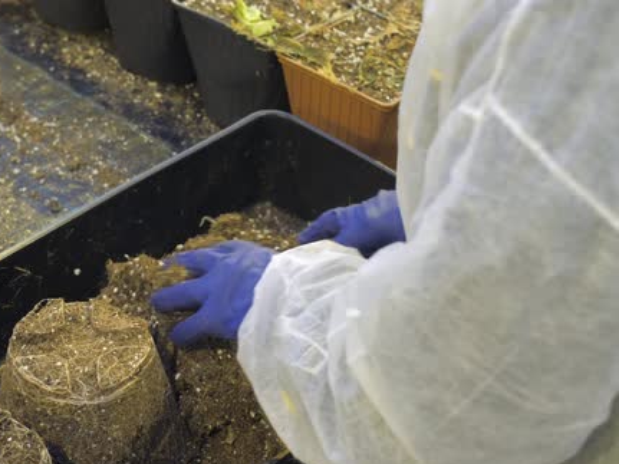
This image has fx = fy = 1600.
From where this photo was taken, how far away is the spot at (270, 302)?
1.32 m

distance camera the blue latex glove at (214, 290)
1.47 m

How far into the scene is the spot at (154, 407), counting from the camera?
1.54 m

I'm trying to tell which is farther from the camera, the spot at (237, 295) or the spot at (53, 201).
the spot at (53, 201)

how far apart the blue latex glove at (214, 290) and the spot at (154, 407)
0.14 m

